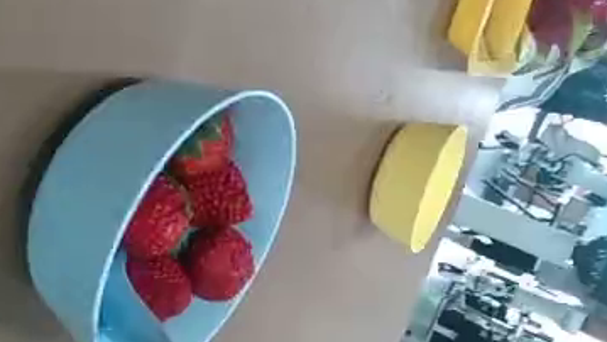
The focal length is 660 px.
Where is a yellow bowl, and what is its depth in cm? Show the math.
Pixel: (421, 159)
Edge pixels: (392, 238), (437, 123)
Size in the image = √((437 - 392)² + (238 - 123)²) = 123 px
Real size ≈ 10.3 cm
Distance = focal length · real size / size in the image = 660 · 10.3 / 123 = 55.3 cm
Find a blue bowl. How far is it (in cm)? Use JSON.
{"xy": [103, 168], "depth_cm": 19.7}
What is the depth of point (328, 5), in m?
0.363
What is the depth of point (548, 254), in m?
2.365
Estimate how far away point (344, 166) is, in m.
0.482
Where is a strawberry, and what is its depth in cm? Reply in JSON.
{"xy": [159, 280], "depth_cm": 24.9}
